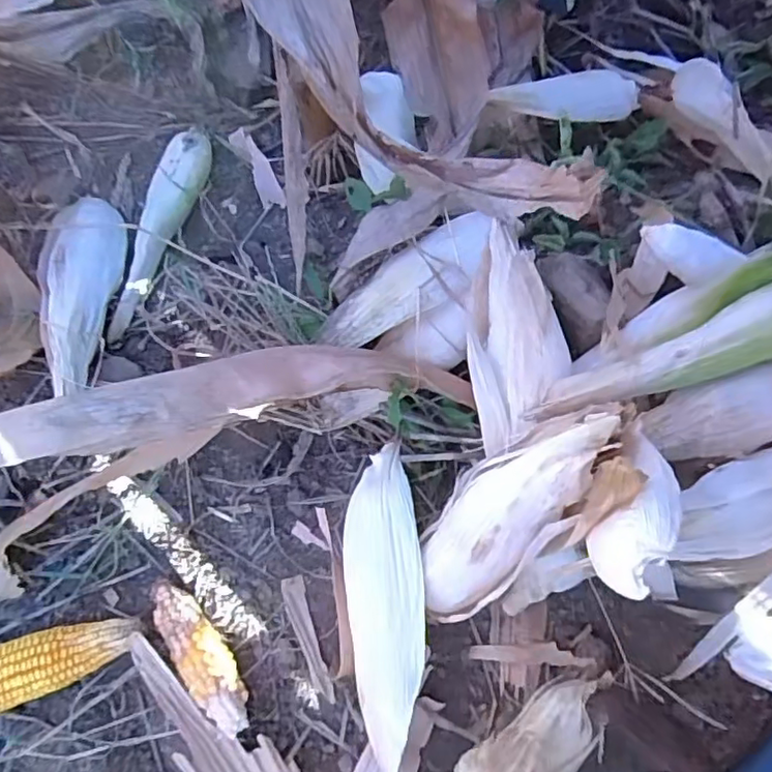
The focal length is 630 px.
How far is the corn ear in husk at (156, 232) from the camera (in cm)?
54.9
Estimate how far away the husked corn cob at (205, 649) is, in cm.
45.2
